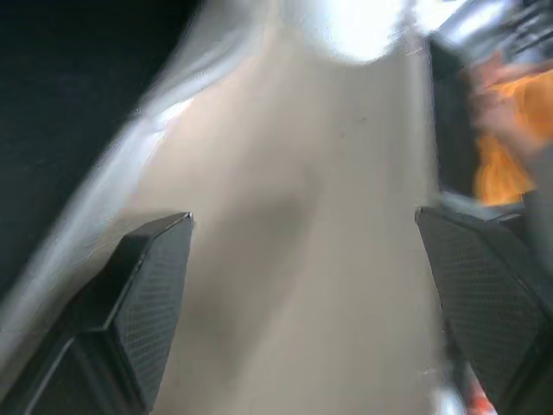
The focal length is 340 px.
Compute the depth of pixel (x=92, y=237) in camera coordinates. About 0.082 m.
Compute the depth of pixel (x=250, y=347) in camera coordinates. About 0.095 m.
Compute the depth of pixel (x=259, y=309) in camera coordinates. About 0.102 m.
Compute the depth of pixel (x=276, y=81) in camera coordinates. About 0.148 m.
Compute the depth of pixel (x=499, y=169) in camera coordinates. About 0.848 m.
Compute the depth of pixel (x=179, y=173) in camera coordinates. About 0.105 m.
